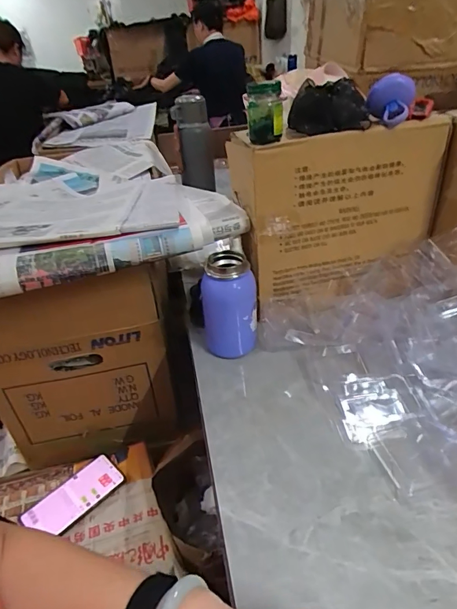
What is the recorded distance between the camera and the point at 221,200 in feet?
2.147

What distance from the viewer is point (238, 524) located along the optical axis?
39.0 centimetres

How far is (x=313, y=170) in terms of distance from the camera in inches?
21.26

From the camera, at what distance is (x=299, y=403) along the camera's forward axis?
0.516 metres

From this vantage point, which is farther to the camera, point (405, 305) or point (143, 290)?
point (143, 290)

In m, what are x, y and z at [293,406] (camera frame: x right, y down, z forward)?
(0.082, 0.129, 0.513)

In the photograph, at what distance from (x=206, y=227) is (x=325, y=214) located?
6.79 inches

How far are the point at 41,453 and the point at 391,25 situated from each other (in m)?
1.013

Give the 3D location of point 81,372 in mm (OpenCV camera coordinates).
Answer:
(-263, 123, 727)

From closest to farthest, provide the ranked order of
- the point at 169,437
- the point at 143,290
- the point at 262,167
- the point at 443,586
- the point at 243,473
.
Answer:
the point at 443,586 < the point at 243,473 < the point at 262,167 < the point at 143,290 < the point at 169,437

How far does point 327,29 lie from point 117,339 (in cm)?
87.8

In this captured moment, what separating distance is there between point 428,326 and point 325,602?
1.190 ft

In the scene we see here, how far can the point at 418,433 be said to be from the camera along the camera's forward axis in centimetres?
45.5

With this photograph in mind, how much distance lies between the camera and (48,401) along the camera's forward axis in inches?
29.56

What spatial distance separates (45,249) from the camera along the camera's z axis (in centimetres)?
53.1

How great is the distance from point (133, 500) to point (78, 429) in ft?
0.611

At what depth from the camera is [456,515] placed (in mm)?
385

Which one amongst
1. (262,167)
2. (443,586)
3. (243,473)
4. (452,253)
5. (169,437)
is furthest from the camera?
(169,437)

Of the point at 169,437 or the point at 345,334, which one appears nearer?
the point at 345,334

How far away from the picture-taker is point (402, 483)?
1.351ft

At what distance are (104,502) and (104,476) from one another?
0.147 ft

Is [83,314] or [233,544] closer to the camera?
[233,544]

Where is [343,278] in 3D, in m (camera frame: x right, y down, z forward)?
(0.185, -0.041, 0.648)
